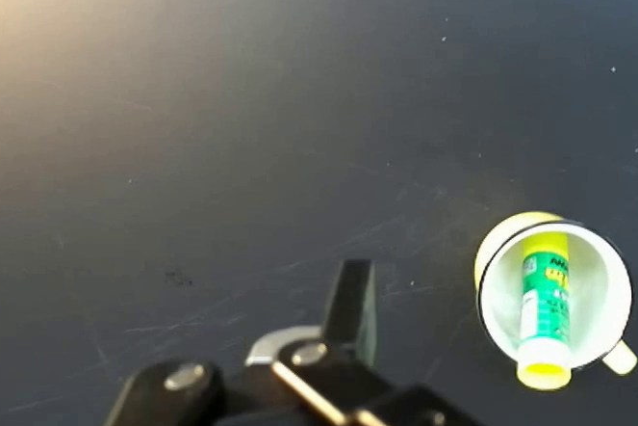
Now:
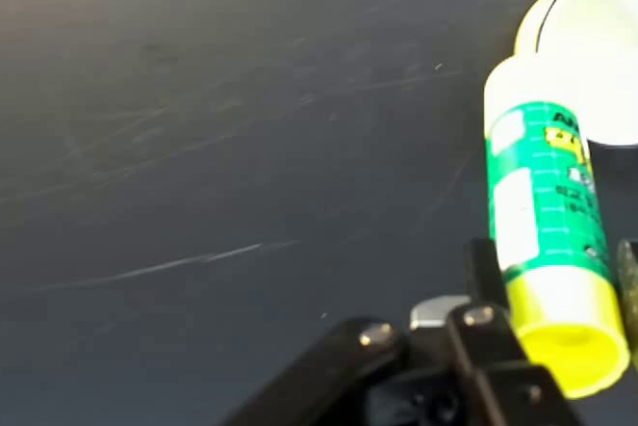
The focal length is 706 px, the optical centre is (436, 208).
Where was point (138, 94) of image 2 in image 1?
[158, 311]
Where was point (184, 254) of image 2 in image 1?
out of view
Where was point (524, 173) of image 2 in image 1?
moved
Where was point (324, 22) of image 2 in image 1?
[315, 249]
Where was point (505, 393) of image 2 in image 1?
on the gripper
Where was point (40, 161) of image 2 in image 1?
[76, 368]
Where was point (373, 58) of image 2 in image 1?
hidden
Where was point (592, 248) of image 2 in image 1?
moved
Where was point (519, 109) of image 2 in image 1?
out of view
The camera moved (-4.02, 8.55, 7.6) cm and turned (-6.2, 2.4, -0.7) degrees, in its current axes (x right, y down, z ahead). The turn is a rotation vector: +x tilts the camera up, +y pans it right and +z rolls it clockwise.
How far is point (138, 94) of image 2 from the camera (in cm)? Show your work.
In image 1: (158, 311)
Lens distortion: small
Without the rotation = (158, 311) rotated by (6.2, -2.4, 0.7) degrees = (125, 231)
Parallax in y = 231 - 94 = 137 px
Pixels from centre = 231 - 208 = 23 px
Depth = (focal length * move down - pixels from centre * move ahead) / parallax = (706 * 8.55 - 23 * 7.6) / 137 = (6036.3 - 174.8) / 137 = 5861.5 / 137 = 42.8 cm
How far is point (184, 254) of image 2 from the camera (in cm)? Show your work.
In image 1: out of view, so can't triangulate
Depth: about 45.5 cm
